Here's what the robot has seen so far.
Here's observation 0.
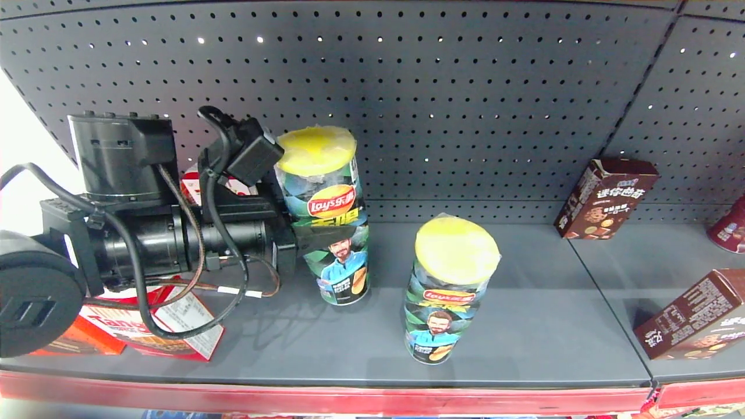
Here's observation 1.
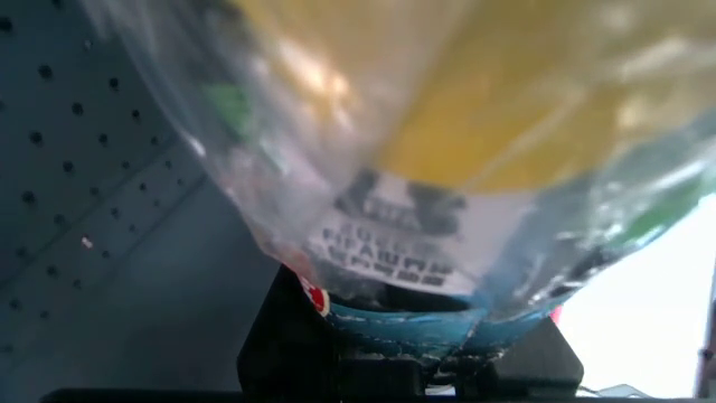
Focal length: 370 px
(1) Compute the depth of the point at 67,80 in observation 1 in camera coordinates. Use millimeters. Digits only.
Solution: 188
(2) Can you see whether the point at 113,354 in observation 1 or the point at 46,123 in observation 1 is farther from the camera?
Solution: point at 113,354 in observation 1
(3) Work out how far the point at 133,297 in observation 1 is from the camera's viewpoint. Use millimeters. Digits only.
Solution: 281
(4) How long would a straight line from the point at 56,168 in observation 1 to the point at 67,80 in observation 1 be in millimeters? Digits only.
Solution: 51
